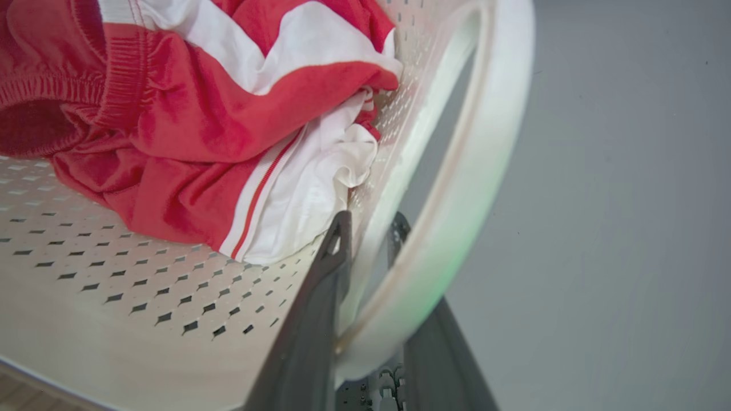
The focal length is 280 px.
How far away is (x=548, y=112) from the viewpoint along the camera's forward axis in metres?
0.413

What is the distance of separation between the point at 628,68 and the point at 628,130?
9.7 cm

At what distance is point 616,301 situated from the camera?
0.355 meters

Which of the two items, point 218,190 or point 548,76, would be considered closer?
point 218,190

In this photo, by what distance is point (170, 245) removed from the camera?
194 mm

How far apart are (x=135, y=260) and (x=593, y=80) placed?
596mm

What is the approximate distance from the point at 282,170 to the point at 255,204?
0.093 ft

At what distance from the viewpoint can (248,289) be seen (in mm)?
174

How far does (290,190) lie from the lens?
18.7 centimetres

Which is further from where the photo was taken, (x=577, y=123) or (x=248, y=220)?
(x=577, y=123)

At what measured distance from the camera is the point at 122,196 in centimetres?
18.9

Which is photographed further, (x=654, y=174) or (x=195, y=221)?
(x=654, y=174)

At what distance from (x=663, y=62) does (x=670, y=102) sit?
0.064m

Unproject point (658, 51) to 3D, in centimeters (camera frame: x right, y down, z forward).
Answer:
(46.3, -23.9, 40.5)

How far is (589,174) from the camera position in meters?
0.402

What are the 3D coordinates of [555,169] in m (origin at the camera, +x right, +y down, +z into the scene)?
(0.286, -0.051, 0.405)

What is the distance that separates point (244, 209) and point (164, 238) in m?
0.061

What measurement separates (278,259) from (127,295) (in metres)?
0.084

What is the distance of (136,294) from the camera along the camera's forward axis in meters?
0.153

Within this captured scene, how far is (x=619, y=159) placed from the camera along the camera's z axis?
40.7 centimetres

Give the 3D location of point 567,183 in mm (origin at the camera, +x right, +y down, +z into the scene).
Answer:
(299, -30, 400)
